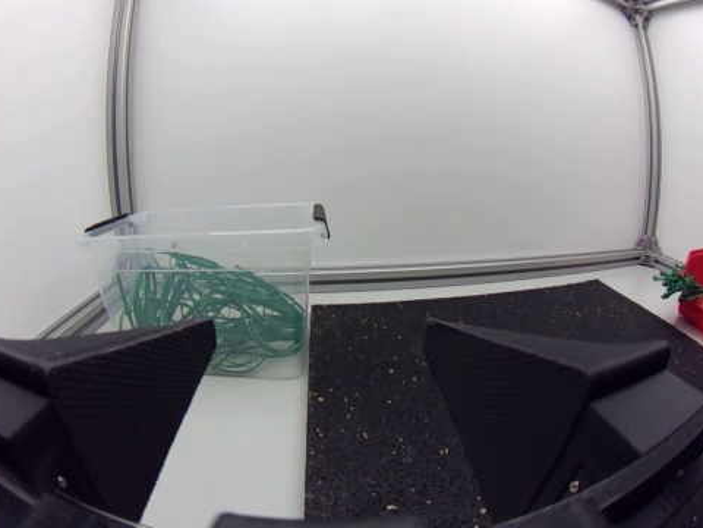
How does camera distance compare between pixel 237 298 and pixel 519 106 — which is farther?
pixel 519 106

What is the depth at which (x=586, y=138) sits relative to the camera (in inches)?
24.39

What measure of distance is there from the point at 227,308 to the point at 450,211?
1.570 feet

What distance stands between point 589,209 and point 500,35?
464mm

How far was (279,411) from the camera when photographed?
30.3 cm

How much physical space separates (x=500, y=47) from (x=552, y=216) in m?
0.39

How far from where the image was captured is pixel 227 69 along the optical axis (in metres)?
0.51

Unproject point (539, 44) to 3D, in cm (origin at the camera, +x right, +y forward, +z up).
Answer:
(44.5, 54.2, 47.7)

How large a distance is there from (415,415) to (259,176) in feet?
1.57

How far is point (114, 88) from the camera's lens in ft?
1.46

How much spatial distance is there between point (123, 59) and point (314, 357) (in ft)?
2.06

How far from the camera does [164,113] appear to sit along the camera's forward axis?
1.696ft

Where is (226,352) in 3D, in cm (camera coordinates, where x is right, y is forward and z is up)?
(-13.5, 33.7, -9.9)

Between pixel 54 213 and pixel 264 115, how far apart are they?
1.330ft

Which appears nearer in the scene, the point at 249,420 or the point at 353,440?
the point at 353,440

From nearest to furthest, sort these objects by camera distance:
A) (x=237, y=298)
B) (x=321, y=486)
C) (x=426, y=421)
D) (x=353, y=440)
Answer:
(x=321, y=486), (x=353, y=440), (x=426, y=421), (x=237, y=298)

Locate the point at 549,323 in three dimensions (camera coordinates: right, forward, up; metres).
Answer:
(0.302, 0.435, -0.094)

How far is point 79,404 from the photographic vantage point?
0.04m

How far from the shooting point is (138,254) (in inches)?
11.11

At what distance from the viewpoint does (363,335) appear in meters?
0.43

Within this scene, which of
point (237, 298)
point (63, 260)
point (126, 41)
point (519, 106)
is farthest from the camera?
point (519, 106)

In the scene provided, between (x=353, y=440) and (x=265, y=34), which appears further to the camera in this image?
(x=265, y=34)

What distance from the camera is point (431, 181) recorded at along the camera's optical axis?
2.017 feet
